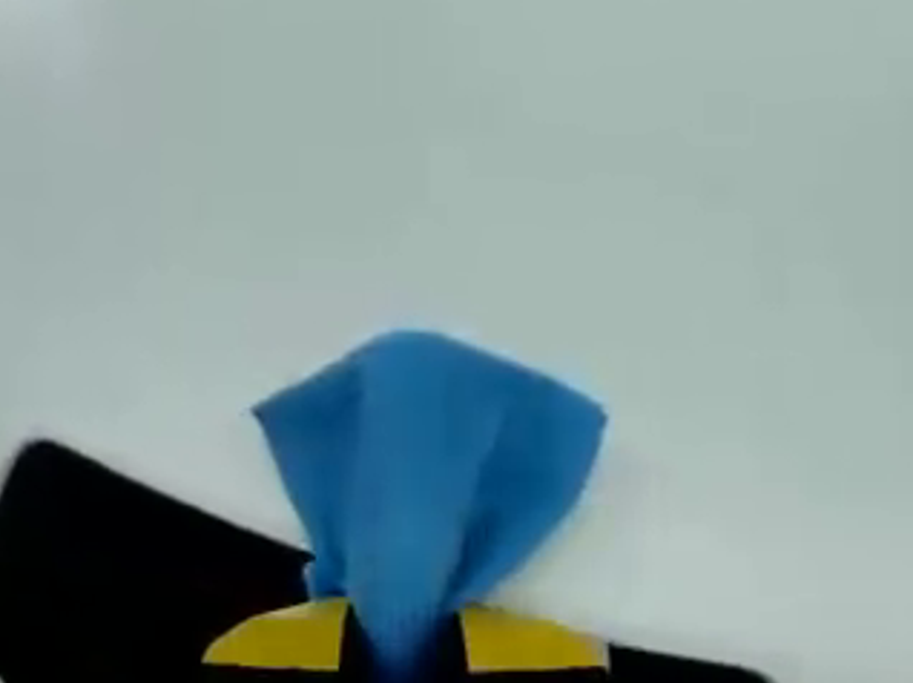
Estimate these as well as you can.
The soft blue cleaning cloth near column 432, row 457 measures 5.6 centimeters across.
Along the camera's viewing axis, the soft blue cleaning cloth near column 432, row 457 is 10.8 centimeters out.
